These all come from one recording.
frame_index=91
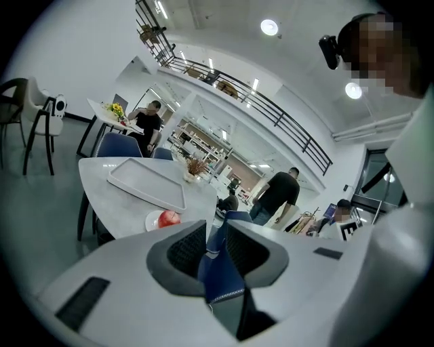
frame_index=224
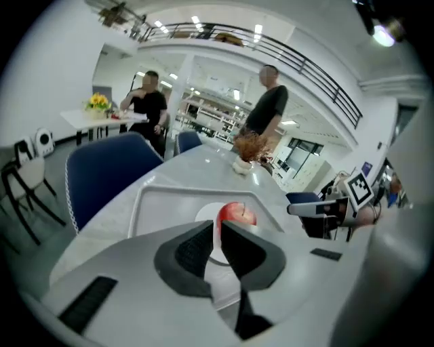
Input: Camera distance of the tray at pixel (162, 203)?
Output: 0.22 m
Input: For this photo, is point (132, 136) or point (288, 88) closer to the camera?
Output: point (132, 136)
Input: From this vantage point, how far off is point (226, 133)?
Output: 2.50 m
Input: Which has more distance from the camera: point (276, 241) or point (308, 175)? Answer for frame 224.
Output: point (308, 175)
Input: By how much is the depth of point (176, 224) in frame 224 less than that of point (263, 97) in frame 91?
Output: 2.47 m
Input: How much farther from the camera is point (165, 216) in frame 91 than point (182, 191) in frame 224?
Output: 0.04 m
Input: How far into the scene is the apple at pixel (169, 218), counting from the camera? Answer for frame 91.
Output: 0.31 m
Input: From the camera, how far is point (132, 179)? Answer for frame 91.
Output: 0.41 m
